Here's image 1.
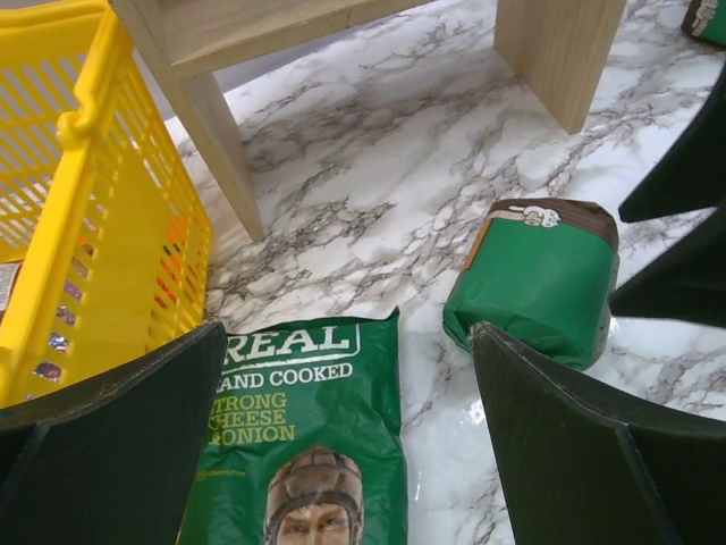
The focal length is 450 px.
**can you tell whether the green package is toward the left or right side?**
right

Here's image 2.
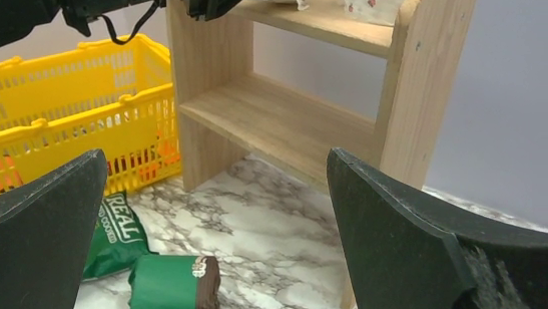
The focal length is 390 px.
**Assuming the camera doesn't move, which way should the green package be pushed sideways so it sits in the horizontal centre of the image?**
right

